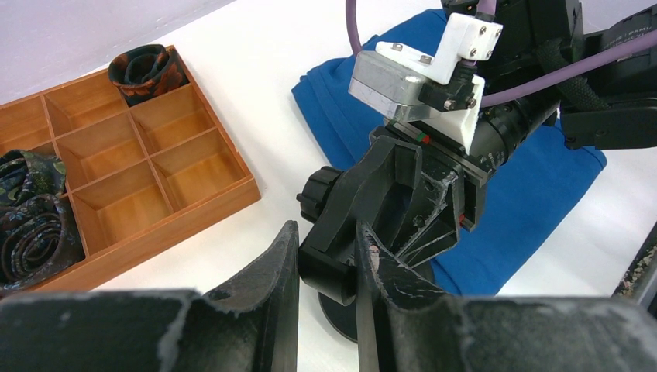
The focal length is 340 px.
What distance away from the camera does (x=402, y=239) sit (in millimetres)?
221

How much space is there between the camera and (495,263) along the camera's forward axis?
33.9cm

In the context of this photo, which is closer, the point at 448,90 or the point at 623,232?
the point at 448,90

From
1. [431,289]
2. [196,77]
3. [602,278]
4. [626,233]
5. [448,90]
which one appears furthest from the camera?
[196,77]

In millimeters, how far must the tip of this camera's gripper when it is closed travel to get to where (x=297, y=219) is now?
244

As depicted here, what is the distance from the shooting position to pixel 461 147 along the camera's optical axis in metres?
0.20

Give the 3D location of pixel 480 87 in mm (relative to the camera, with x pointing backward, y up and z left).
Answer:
(-174, 52, -76)

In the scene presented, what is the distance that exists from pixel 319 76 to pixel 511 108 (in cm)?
26.9

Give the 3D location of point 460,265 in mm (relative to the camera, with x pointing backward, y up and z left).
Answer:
(-329, -77, -125)

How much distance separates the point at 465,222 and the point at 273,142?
10.87 inches

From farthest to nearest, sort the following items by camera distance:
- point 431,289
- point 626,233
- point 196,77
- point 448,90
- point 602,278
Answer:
point 196,77 → point 626,233 → point 602,278 → point 448,90 → point 431,289

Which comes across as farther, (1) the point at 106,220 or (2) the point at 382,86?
(1) the point at 106,220

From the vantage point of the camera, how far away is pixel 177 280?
1.158 feet

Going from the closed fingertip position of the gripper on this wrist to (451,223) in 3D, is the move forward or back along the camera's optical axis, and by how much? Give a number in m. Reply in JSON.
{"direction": "forward", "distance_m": 0.080}

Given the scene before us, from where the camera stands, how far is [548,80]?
0.19m

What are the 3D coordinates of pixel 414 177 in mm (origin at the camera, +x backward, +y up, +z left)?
(-170, 5, -41)

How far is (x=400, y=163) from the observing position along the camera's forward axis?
0.562 feet

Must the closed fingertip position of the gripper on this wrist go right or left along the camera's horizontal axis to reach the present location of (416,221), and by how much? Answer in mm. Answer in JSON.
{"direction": "right", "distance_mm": 55}

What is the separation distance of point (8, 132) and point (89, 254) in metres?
0.25

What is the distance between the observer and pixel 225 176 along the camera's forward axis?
16.22 inches

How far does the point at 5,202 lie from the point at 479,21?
16.71 inches

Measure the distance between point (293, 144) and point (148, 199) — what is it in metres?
0.19

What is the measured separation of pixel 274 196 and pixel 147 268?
0.515 feet

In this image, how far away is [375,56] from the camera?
0.555ft

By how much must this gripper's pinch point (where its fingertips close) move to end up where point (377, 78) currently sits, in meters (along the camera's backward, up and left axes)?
(-0.018, 0.073, -0.024)

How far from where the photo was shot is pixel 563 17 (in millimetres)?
187
